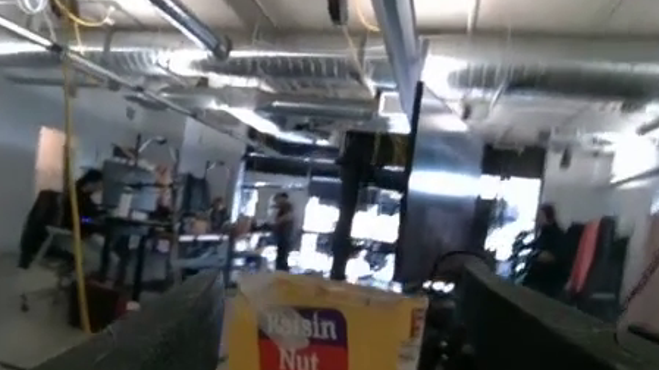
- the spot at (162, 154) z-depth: 5.2 m
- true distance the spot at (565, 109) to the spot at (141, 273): 4.2 m
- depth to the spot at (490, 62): 4.1 m
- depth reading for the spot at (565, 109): 4.4 m
